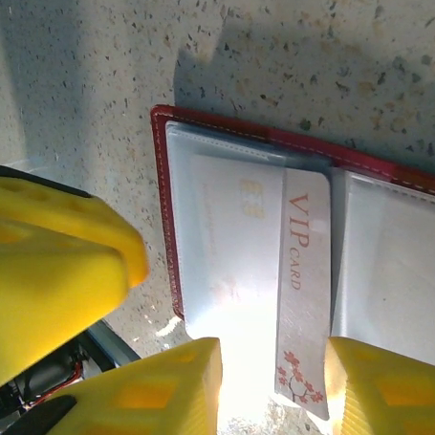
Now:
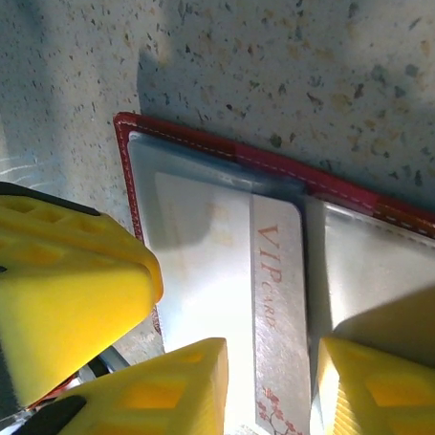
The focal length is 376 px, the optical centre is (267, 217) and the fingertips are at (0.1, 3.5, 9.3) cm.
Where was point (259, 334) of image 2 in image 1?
[284, 299]
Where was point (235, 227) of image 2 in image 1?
[267, 199]
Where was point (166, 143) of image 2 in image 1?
[203, 130]
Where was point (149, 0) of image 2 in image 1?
[192, 5]
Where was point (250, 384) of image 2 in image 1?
[272, 351]
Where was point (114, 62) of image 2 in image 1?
[152, 61]
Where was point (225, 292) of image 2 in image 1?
[253, 261]
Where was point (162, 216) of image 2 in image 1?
[195, 196]
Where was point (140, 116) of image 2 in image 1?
[175, 107]
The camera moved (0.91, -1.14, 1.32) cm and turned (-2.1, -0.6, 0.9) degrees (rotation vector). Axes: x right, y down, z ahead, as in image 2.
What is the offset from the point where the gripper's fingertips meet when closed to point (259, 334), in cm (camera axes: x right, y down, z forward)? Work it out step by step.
Match in image 1: (284, 299)
Lens distortion: small
Corrected for the turn = (284, 299) rotated by (2.1, 0.6, -0.9) degrees = (289, 284)
Shift in y = 284 - 334 = -50 px
Pixels from centre = 284 - 217 = 67 px
Depth = (focal length * move down - pixels from centre * move ahead) / shift = (376 * (-1.14) - 67 * 1.32) / (-50) = (-428.64 - 88.44) / (-50) = -517.08 / (-50) = 10.3 cm
Right of the camera = (x - centre x) * depth / focal length = (259 - 267) * 10.3 / 376 = -0.2 cm
Down from the camera = (y - centre y) * depth / focal length = (334 - 217) * 10.3 / 376 = 3.2 cm
From the fingertips = (right, down, depth) - fingertips = (-0.2, 3.2, 10.3) - (0.1, 3.5, 9.3) = (-0.3, -0.3, 1.0) cm
Between the fingers? maybe
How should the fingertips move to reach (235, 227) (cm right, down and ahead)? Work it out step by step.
Match in image 1: (267, 199)
Lens distortion: small
Corrected for the turn = (267, 199) rotated by (2.1, 0.6, -0.9) degrees = (271, 185)
Shift in y = 185 - 227 = -42 px
Pixels from centre = 185 - 217 = -32 px
Depth = (focal length * move down - pixels from centre * move ahead) / shift = (376 * (-1.14) - (-32) * 1.32) / (-42) = (-428.64 - (-42.24)) / (-42) = -386.4 / (-42) = 9.2 cm
Right of the camera = (x - centre x) * depth / focal length = (235 - 267) * 9.2 / 376 = -0.8 cm
Down from the camera = (y - centre y) * depth / focal length = (227 - 217) * 9.2 / 376 = 0.2 cm
From the fingertips = (right, down, depth) - fingertips = (-0.8, 0.2, 9.2) - (0.1, 3.5, 9.3) = (-0.9, -3.3, -0.1) cm
Between the fingers? no
